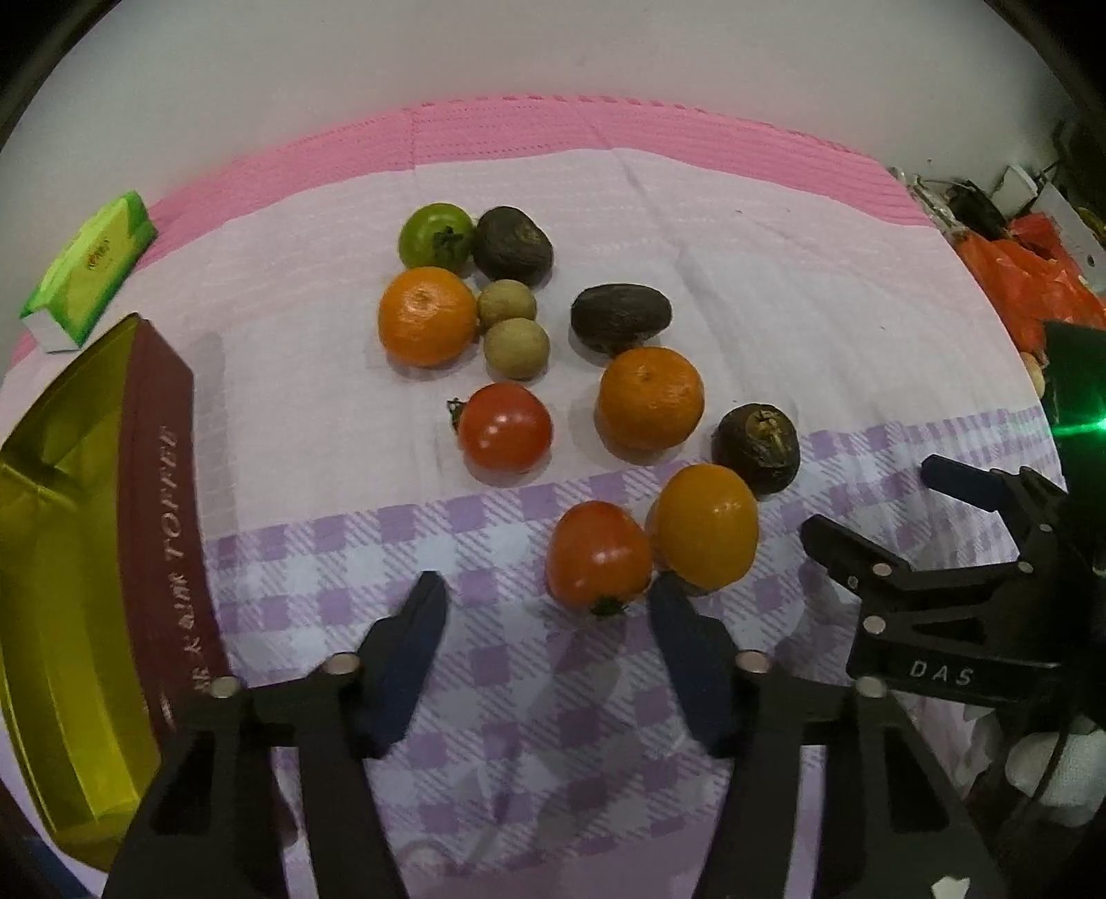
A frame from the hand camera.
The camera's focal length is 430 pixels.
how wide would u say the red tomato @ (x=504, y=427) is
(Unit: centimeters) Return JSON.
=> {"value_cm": 3.2}
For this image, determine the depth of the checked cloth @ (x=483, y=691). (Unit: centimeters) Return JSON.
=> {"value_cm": 12.4}
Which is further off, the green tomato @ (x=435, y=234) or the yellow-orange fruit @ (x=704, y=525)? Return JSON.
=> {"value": "green tomato"}
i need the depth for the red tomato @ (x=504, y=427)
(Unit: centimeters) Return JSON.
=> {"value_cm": 13.4}
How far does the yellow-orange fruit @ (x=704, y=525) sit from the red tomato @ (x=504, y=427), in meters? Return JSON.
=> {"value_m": 0.069}
